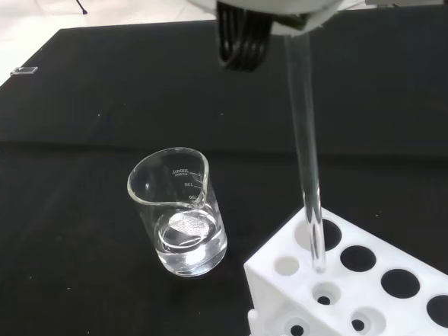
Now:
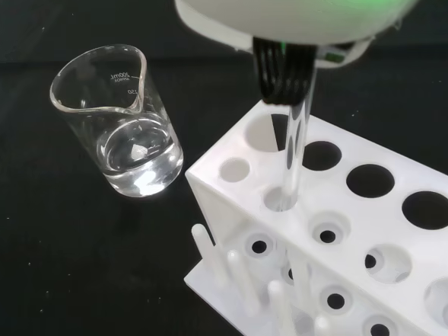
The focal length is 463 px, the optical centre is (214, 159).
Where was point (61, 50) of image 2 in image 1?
[115, 135]
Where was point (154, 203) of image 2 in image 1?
[202, 283]
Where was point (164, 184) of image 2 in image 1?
[210, 266]
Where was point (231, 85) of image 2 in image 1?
[268, 179]
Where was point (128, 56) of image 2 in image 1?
[192, 156]
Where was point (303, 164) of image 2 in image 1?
[344, 265]
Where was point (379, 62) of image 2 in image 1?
[399, 169]
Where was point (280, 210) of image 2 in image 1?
[326, 304]
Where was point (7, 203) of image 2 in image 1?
[68, 273]
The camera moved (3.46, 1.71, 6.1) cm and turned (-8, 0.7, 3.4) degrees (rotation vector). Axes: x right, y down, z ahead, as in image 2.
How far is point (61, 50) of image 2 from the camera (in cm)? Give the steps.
In image 1: (115, 135)
Lens distortion: small
Corrected for the turn = (115, 135) rotated by (8, -0.7, -3.4) degrees = (104, 75)
Shift in x = 104 - 61 = 43 px
Pixels from centre = 104 - 214 = -110 px
Depth = (focal length · move right - pixels from centre · move ahead) / shift = (463 · 3.46 - (-110) · 6.1) / 43 = (1601.98 - (-671)) / 43 = 2272.98 / 43 = 52.9 cm
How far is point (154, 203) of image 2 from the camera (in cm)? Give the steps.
In image 1: (202, 283)
Lens distortion: small
Corrected for the turn = (202, 283) rotated by (8, -0.7, -3.4) degrees = (202, 216)
Shift in x = 202 - 154 = 48 px
Pixels from centre = 202 - 214 = -12 px
Depth = (focal length · move right - pixels from centre · move ahead) / shift = (463 · 3.46 - (-12) · 6.1) / 48 = (1601.98 - (-73.2)) / 48 = 1675.18 / 48 = 34.9 cm
